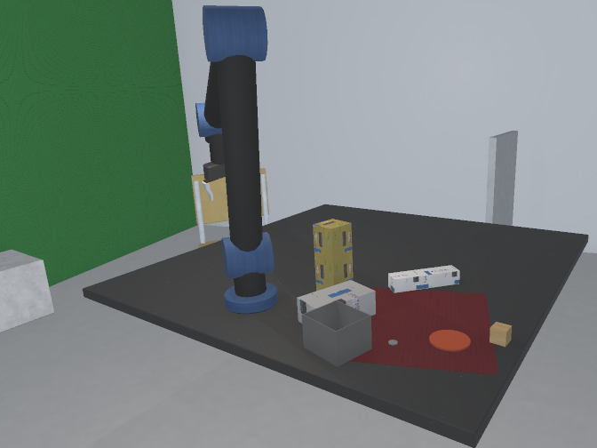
Q1. camera to pixel (228,296) distance pls
I need it in meters.
A1. 1.24

Q2. Work out how far the bin @ (341,340) is from the camera's viewpoint. I need it in meters.
A2. 0.94

Q3. At what distance from the camera does the box @ (332,252) appear? I need it in meters.
A3. 1.18

